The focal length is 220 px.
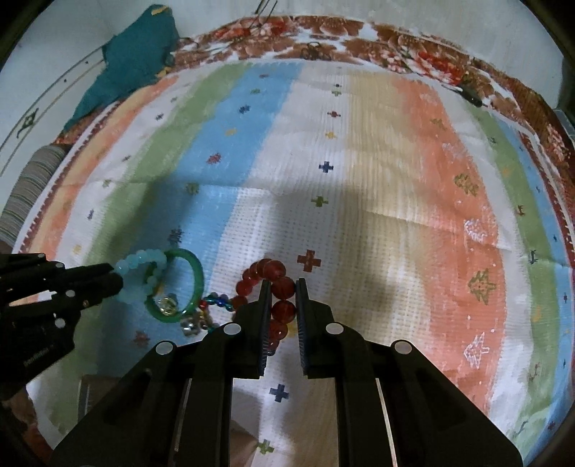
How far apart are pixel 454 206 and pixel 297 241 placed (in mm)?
189

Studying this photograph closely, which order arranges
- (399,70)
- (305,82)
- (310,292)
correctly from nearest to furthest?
(310,292) < (305,82) < (399,70)

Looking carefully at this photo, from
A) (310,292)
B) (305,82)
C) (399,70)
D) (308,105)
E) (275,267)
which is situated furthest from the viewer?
(399,70)

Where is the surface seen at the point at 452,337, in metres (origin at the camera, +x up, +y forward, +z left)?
(-0.094, 0.144, -0.152)

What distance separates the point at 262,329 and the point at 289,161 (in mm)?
204

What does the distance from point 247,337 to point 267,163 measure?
0.686 ft

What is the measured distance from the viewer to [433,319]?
15.4cm

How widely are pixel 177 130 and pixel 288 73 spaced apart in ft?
0.83

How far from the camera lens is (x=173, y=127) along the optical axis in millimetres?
313

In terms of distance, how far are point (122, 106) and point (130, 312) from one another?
0.60m

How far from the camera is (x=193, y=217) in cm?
22.2

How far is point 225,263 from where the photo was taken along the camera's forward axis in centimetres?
19.5

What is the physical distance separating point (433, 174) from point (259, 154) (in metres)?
0.22

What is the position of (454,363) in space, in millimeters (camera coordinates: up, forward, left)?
(-118, 132, -153)

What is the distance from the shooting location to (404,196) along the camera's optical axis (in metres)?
0.21

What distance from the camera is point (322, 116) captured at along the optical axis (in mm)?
284

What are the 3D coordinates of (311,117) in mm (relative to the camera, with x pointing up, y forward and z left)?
(167, 283, -35)

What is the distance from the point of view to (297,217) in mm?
206

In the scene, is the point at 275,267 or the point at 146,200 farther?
the point at 146,200

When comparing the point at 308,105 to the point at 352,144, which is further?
the point at 308,105

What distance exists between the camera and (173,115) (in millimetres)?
333

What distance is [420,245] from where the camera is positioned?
0.18m

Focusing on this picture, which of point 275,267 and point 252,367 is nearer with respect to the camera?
point 252,367
